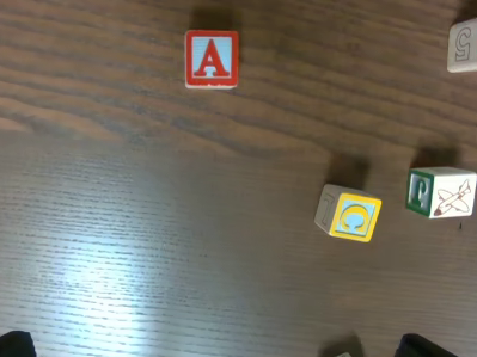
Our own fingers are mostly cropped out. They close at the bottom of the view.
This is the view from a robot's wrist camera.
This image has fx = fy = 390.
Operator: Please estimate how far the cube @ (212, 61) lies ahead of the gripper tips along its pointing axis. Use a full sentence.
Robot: Counting only the direction the gripper points, the cube @ (212, 61) is ahead of the jaw tips by 165 millimetres.
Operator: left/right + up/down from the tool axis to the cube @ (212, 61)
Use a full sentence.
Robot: To center the cube @ (212, 61) on the tool axis, the gripper moves 1 millimetre right and 54 millimetres up.
